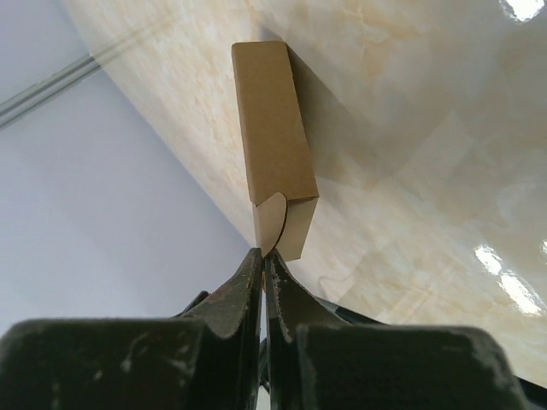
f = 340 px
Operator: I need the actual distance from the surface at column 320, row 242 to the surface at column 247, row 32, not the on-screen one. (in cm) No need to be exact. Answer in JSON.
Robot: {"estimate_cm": 21}
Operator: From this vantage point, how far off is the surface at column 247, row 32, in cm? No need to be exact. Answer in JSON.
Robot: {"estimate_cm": 18}
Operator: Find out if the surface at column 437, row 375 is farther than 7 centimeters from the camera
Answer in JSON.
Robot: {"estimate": false}
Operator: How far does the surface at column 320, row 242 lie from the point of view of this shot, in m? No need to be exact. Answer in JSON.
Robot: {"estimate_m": 0.34}
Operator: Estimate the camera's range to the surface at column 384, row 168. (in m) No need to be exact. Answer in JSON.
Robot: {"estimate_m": 0.17}
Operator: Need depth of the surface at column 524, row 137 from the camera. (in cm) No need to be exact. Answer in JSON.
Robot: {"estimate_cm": 10}
